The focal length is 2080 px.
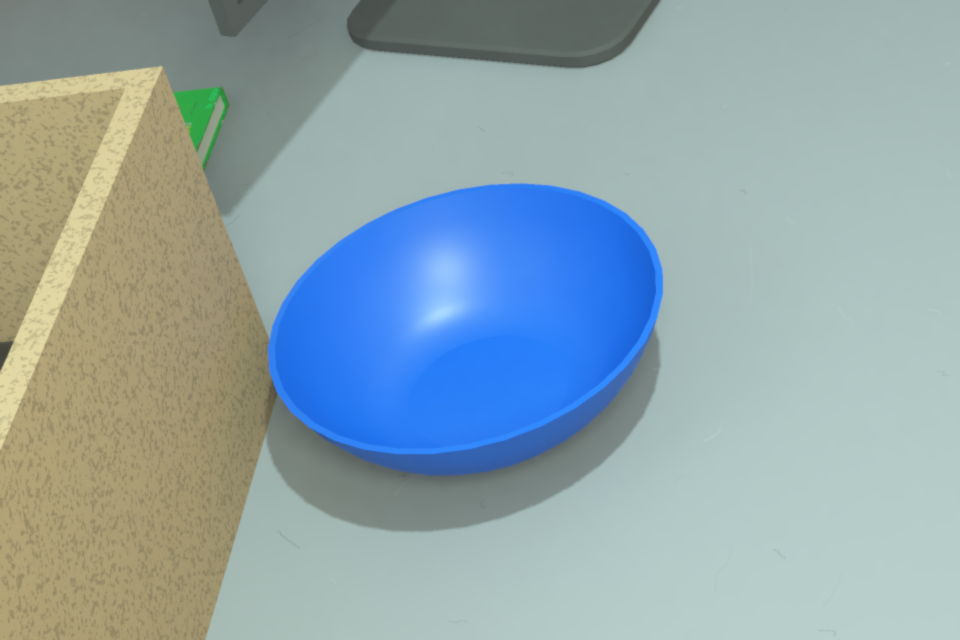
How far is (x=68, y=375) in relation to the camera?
2.383ft

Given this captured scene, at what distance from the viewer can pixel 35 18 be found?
4.085 feet

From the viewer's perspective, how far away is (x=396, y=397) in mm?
903

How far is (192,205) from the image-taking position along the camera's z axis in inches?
33.51

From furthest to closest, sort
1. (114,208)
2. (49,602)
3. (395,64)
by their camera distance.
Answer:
(395,64), (114,208), (49,602)

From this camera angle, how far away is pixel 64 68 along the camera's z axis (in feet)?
3.912

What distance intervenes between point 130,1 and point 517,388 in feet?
1.525

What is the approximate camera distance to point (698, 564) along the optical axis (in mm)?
797

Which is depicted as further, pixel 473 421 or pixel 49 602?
pixel 473 421

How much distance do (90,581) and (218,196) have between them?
1.194ft

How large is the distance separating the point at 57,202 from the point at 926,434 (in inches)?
14.55

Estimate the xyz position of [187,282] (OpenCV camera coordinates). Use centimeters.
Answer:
(-11.8, -1.5, 83.9)

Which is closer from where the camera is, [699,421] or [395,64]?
[699,421]

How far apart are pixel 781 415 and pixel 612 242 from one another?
0.109m

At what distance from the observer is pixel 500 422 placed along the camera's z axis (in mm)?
877

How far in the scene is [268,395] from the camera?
3.015ft

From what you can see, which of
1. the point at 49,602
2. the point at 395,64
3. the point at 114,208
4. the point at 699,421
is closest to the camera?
the point at 49,602

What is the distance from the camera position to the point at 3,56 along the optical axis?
1.219 m

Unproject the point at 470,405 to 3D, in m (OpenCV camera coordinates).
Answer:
(-0.004, 0.037, 0.889)

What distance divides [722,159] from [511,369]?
0.165 meters

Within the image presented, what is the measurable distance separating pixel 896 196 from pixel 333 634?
327mm

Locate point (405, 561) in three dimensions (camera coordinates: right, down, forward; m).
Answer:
(-0.030, 0.097, 0.834)
